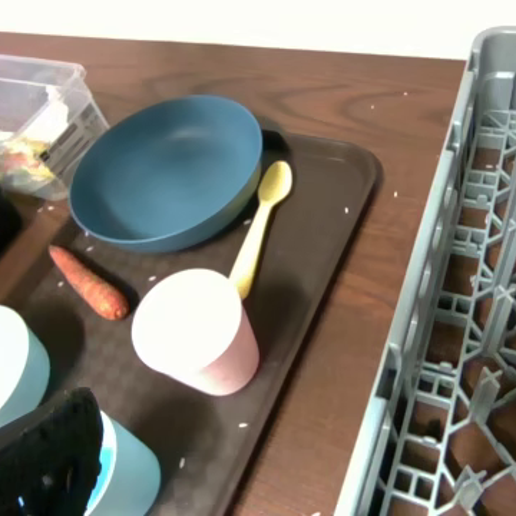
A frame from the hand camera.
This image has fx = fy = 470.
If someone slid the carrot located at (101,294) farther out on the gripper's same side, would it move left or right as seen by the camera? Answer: left
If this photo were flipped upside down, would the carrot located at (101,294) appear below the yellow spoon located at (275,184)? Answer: no
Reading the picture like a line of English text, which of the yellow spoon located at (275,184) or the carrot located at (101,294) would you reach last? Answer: the yellow spoon
